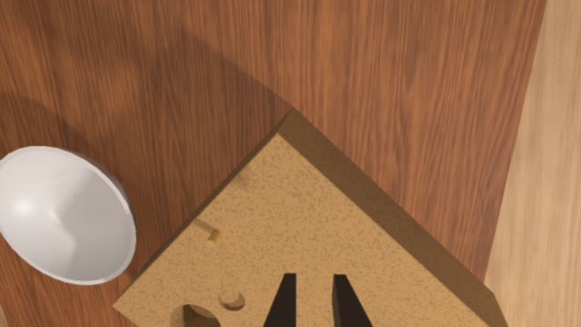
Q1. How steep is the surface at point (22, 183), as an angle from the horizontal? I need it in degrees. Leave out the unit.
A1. 51

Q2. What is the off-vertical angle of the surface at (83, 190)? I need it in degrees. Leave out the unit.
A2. 90

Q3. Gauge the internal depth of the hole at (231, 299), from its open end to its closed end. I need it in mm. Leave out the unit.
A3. 3

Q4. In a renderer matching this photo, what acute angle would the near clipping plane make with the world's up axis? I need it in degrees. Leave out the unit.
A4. 66

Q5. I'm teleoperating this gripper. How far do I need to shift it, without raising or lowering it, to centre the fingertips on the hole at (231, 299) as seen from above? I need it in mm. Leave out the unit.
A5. 67

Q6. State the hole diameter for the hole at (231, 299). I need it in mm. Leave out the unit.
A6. 16

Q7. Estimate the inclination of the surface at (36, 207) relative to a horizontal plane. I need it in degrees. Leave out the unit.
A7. 43

